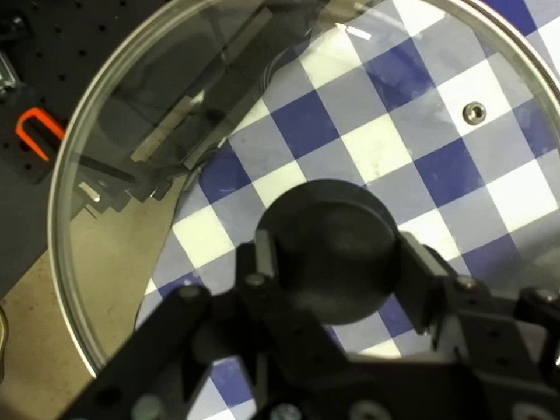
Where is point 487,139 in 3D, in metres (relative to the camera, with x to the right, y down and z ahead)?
(0.159, -0.054, 0.341)

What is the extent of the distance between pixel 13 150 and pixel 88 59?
10.2cm

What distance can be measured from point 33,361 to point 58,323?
168 millimetres

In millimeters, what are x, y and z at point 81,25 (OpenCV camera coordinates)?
(-157, -146, 329)

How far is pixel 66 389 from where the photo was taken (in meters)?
1.379

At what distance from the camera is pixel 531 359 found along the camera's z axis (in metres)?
0.093

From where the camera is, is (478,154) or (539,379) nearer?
(539,379)

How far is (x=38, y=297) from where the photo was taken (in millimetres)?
1335

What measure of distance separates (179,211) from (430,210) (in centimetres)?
20.8

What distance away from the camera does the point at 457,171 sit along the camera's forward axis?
0.346 metres

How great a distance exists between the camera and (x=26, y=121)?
33.3 centimetres

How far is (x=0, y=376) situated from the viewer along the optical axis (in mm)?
1351

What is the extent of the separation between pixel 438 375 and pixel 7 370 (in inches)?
65.83

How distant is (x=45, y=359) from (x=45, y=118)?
1315 mm

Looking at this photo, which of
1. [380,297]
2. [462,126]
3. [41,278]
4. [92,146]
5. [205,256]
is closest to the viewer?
[380,297]

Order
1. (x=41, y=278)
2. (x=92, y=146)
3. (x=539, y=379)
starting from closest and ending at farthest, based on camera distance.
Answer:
(x=539, y=379), (x=92, y=146), (x=41, y=278)

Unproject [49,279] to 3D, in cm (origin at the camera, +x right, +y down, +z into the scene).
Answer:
(-73.7, 22.1, 132.2)

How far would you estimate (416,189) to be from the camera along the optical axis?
1.146ft

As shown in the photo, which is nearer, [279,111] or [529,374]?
[529,374]

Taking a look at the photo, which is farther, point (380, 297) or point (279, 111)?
point (279, 111)

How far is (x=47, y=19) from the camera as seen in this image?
0.329 metres

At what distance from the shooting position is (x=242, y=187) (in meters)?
0.360
